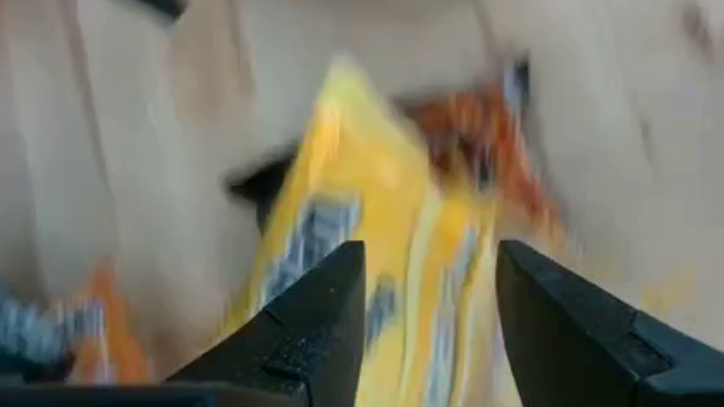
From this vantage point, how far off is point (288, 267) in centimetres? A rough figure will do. Approx. 16 centimeters.
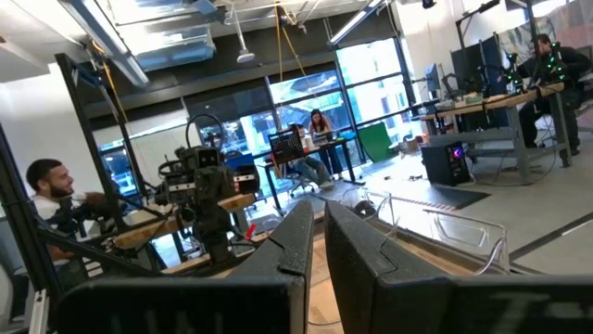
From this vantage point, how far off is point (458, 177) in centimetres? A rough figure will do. Approx. 346 centimeters.
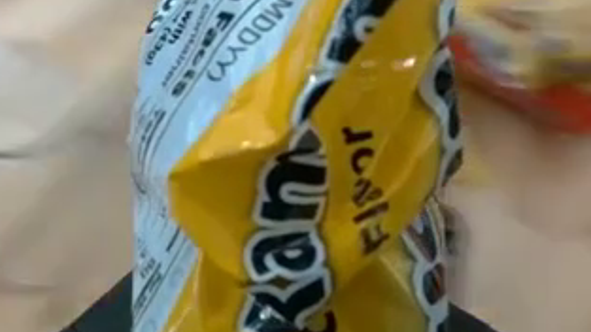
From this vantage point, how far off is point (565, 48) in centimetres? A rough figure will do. Approx. 39 centimeters.
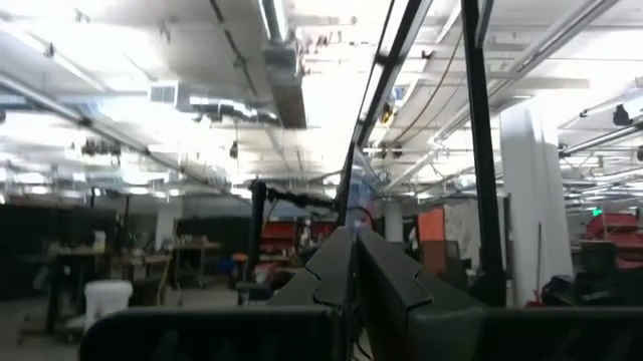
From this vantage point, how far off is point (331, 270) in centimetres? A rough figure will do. Approx. 7 centimeters.
